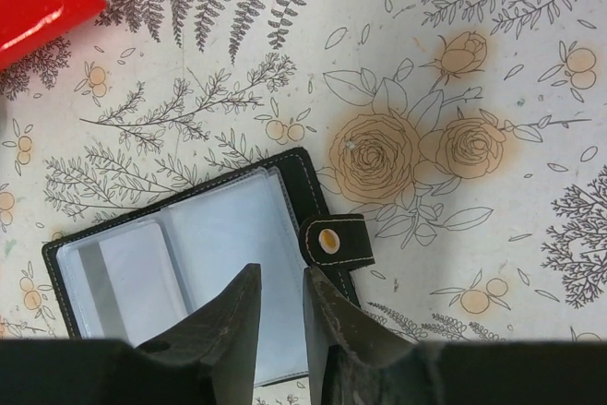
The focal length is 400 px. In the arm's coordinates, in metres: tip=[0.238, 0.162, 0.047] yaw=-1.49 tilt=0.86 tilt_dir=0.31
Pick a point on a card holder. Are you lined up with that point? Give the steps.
Card holder: at (139, 269)
Where the gripper would land if lowered vertically: (302, 263)
Error right in the picture ≈ -0.085 m
Error up in the picture ≈ -0.005 m
Picture right, in the arm's axes = (cos(yaw), sin(yaw)) = (cos(-1.49), sin(-1.49)) = (0.081, -0.997)
Picture up, in the arm's axes = (-sin(yaw), cos(yaw)) = (0.997, 0.081)
Move = error right · picture right + error up · picture up = -0.085 · (0.081, -0.997) + (-0.005) · (0.997, 0.081) = (-0.012, 0.084) m
Goal = tip + move = (0.238, 0.162) + (-0.012, 0.084) = (0.226, 0.246) m
Distance to move = √((-0.012)² + 0.084²) = 0.085 m
Lined up (within 0.02 m)? 0.085 ≥ 0.02, so no
